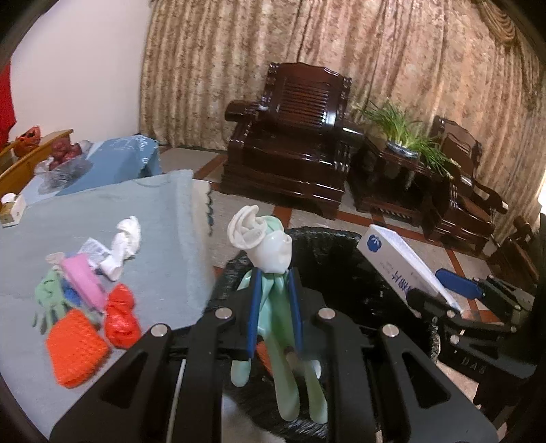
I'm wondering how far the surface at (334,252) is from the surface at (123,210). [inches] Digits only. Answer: 17.3
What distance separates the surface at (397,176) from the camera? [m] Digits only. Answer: 1.870
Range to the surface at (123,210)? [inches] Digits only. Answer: 14.3
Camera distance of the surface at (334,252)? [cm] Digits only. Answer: 37.1
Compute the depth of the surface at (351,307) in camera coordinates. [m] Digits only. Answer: 0.388
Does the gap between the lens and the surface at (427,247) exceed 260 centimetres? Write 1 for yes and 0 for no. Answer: 0
